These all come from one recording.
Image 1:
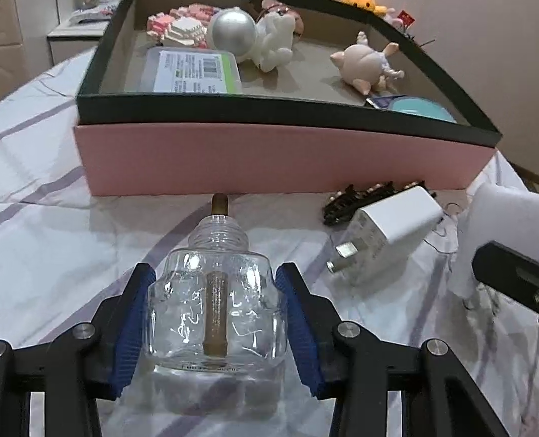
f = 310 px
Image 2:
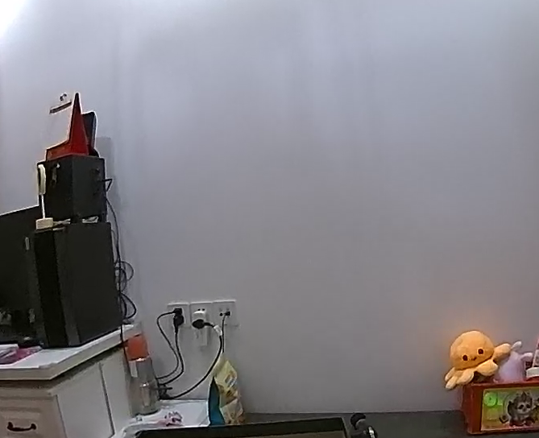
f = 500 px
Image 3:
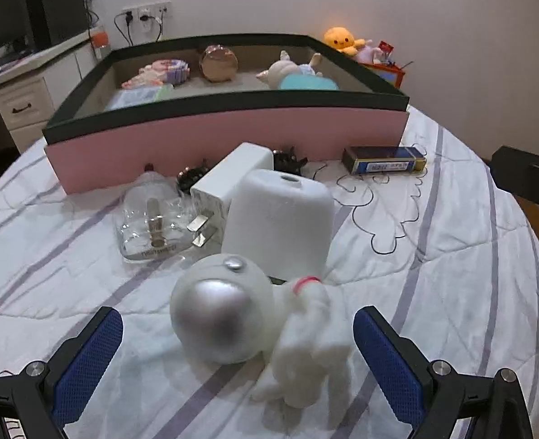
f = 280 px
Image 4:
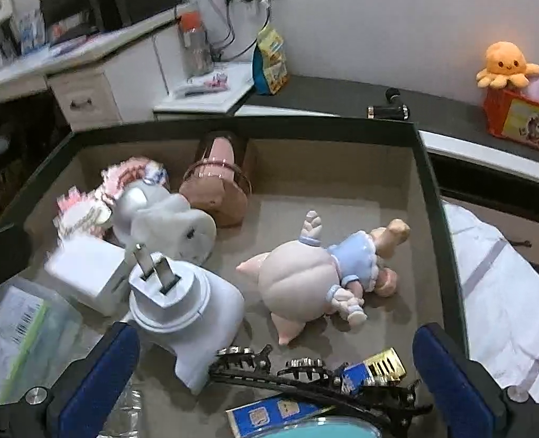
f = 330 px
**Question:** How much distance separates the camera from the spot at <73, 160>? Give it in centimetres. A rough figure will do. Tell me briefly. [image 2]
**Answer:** The spot at <73, 160> sits 148 cm from the camera.

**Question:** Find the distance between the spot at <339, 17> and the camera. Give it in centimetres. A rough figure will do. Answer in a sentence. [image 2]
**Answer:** From where the picture was taken, the spot at <339, 17> is about 159 cm away.

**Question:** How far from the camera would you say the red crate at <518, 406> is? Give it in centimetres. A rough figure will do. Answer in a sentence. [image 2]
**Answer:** The camera sees the red crate at <518, 406> at a depth of 121 cm.

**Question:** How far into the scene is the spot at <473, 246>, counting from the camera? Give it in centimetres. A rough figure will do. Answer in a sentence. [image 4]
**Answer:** The estimated depth of the spot at <473, 246> from the camera is 19 cm.

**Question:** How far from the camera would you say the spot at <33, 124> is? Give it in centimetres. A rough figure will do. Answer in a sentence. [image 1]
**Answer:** The spot at <33, 124> appears at a camera distance of 15 cm.

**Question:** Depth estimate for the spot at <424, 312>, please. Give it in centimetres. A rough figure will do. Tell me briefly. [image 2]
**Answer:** The spot at <424, 312> is at a depth of 149 cm.

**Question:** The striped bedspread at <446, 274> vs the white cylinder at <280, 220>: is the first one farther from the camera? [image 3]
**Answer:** Yes

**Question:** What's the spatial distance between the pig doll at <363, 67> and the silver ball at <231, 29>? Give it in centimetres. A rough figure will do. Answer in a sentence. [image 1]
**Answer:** Measured in 3D, the distance from the pig doll at <363, 67> to the silver ball at <231, 29> is 12 cm.

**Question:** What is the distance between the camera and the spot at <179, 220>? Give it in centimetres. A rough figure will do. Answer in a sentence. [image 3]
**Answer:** Looking through the camera, the spot at <179, 220> is about 16 cm away.

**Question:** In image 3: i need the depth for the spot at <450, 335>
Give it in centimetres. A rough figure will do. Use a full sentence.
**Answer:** The distance from the camera to the spot at <450, 335> comes out to 12 cm.

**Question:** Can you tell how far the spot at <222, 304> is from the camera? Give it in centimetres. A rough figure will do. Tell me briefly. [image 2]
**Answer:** The depth at the spot at <222, 304> is 164 cm.

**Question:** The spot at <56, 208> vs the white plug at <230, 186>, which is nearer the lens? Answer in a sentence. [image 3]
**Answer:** Checking the spot at <56, 208> against the white plug at <230, 186>, the one with less depth is the white plug at <230, 186>.

